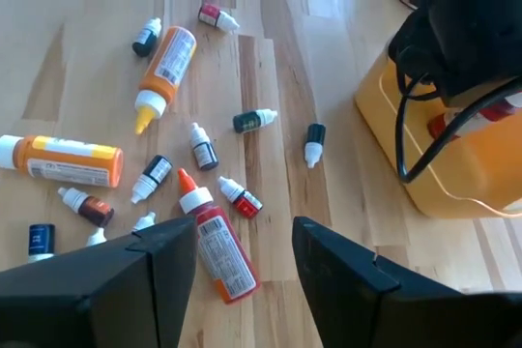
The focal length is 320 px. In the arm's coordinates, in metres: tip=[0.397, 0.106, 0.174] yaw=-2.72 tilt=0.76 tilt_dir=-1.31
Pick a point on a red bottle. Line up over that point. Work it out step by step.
Red bottle: at (220, 250)
Going straight down, the gripper lands at: (200, 274)
Offset right in the picture ≈ 0.013 m
Offset up in the picture ≈ 0.016 m
Picture right, in the arm's axes = (cos(yaw), sin(yaw)) = (cos(-2.72), sin(-2.72)) = (-0.912, -0.409)
Picture up, in the arm's axes = (-sin(yaw), cos(yaw)) = (0.409, -0.912)
Move = offset right × picture right + offset up × picture up = 0.013 × (-0.912, -0.409) + 0.016 × (0.409, -0.912) = (-0.005, -0.020) m
Goal = tip + move = (0.397, 0.106) + (-0.005, -0.020) = (0.392, 0.086) m
Distance to move = √((-0.005)² + (-0.020)²) = 0.021 m
Lined up before moving (within 0.02 m)? 0.021 ≥ 0.02, so no
